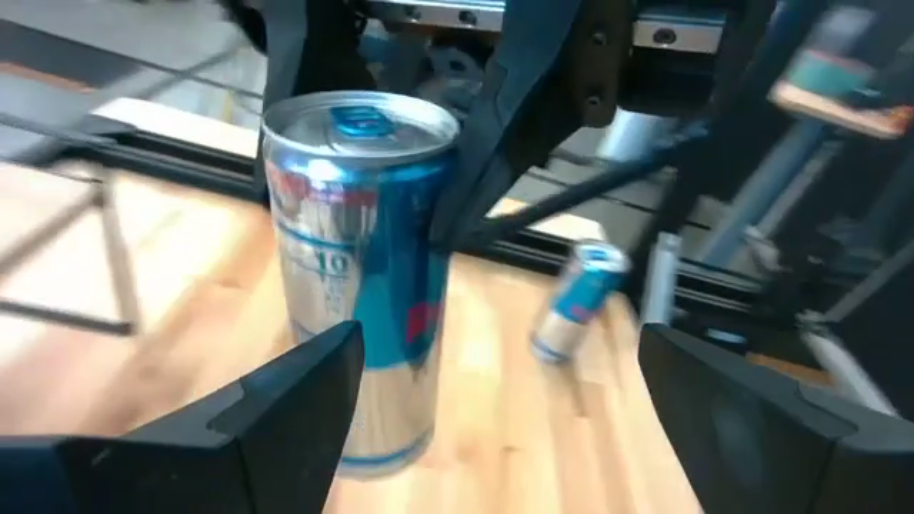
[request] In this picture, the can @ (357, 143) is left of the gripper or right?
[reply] Left.
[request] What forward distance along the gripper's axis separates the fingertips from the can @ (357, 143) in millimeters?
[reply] 16mm.
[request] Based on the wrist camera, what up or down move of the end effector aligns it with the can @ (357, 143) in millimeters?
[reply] Up by 44mm.
